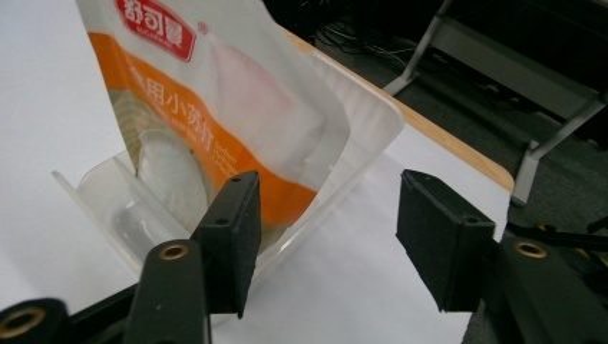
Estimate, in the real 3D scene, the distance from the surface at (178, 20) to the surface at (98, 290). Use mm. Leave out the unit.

197

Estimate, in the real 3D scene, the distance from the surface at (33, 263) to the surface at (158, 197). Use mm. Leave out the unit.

107

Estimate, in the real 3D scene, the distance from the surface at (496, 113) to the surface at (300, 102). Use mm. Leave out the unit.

2092

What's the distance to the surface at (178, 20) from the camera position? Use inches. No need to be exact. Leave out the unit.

6

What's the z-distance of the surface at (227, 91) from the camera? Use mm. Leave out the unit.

139

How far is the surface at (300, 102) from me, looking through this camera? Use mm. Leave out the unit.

121

